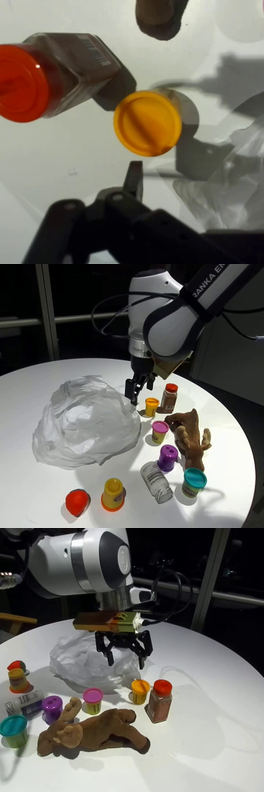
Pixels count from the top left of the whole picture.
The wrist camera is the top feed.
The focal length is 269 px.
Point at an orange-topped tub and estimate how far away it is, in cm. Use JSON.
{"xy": [148, 123], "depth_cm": 19.7}
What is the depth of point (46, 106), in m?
0.15
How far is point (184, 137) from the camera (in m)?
0.25
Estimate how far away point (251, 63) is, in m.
0.22
